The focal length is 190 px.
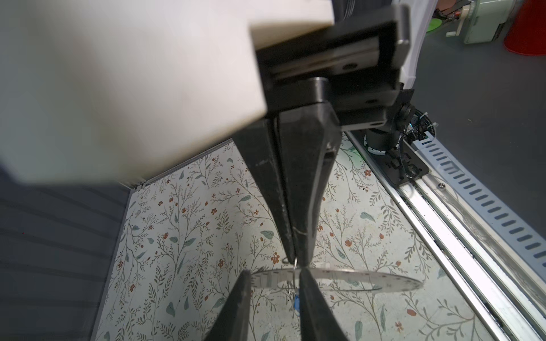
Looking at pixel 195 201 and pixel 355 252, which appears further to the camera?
pixel 195 201

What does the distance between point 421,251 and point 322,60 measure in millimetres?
358

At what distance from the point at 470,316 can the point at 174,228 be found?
0.592 metres

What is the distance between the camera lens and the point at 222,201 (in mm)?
508

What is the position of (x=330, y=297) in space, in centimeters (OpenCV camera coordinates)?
(9.6, 19.7, 31.8)

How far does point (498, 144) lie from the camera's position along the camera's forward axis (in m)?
0.345

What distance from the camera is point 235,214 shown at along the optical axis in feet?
1.553

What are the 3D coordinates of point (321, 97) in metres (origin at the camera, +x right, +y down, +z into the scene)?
(0.019, -0.027, 0.077)

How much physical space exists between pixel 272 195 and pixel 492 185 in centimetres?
42.8

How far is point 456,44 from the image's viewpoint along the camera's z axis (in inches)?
19.48

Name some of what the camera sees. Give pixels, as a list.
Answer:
- blue-headed key (296,302)
- keyring (355,280)

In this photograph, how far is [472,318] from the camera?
25.3 cm

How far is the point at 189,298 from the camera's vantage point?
404 mm

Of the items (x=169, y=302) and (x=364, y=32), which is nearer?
(x=364, y=32)

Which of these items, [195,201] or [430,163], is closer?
[430,163]

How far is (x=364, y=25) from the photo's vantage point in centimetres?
6.6

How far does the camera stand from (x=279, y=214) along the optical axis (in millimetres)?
99

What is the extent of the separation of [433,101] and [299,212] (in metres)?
0.521
